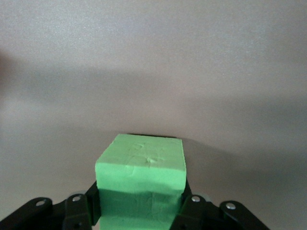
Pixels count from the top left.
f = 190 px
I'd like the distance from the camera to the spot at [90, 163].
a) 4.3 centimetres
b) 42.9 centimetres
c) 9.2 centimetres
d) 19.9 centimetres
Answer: d
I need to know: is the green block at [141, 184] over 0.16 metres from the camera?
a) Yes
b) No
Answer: b
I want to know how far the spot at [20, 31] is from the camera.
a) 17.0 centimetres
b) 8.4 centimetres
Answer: a
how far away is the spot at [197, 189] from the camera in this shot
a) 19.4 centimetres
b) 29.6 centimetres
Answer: a
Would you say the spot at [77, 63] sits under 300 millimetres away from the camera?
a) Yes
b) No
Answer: a
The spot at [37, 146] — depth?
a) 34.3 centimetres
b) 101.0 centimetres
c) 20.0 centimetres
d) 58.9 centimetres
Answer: c
